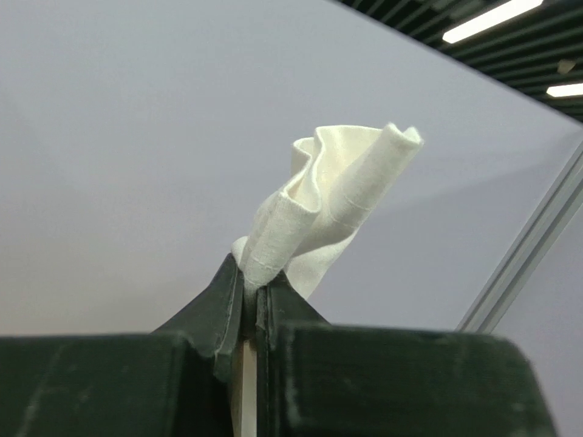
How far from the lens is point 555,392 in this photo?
55.8 centimetres

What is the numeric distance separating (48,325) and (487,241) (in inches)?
28.37

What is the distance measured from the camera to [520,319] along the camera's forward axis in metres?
0.61

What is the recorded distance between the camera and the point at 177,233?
59.2 centimetres

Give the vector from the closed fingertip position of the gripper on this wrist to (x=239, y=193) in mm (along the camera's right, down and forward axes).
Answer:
(-62, -54, 435)

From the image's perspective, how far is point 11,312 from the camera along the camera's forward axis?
0.60 metres

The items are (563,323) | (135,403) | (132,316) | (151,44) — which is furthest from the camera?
(132,316)

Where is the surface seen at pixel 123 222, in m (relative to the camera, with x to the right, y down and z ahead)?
(-0.260, 0.006, 0.581)

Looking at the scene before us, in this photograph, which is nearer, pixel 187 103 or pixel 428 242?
pixel 187 103

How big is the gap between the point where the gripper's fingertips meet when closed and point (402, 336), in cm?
11.7

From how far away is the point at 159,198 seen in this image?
575mm

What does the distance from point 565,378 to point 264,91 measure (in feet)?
1.82

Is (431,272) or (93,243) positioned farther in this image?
(431,272)

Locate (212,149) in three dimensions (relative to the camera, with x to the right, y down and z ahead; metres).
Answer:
(-0.117, -0.101, 0.562)

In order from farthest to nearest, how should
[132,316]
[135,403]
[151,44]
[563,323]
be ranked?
[132,316], [563,323], [151,44], [135,403]

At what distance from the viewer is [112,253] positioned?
0.59 metres

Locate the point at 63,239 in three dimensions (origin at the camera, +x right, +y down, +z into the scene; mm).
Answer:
(-359, 33, 580)

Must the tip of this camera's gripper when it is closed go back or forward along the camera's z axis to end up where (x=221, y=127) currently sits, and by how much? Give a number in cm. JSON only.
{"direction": "forward", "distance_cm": 40.7}

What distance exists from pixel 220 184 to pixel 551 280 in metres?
0.49

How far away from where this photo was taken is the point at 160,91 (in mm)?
535

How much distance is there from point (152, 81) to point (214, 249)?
0.865ft

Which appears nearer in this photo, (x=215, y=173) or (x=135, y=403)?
(x=135, y=403)

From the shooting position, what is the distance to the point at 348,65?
1.789ft

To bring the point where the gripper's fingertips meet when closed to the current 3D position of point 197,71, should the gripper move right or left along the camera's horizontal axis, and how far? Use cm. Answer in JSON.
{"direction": "left", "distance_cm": 11.5}

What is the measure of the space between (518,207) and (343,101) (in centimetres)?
30.9

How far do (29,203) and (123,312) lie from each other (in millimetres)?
227

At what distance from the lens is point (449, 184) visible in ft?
1.97
